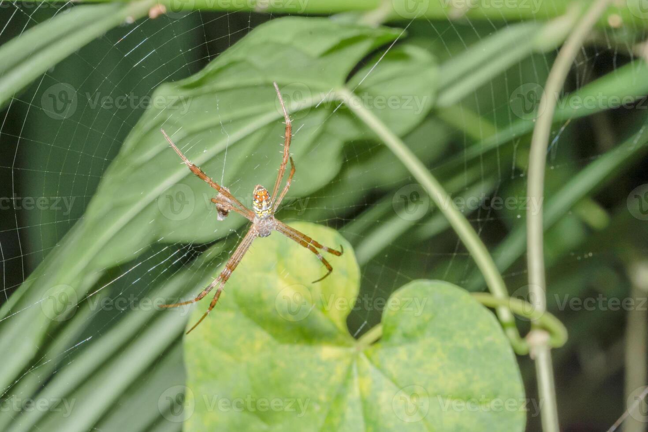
### How wide does the hand have to open to take the plant stalk near (445, 208)?
Edge to edge, the plant stalk near (445, 208) spans 0.2 centimetres.

### Longest visible extent of the plant stalk near (445, 208)?
A ruler laid along the plant stalk near (445, 208) would read about 4.7 centimetres.

### For this image, determine the depth of the spider.
The spider appears at a camera distance of 12.3 centimetres.

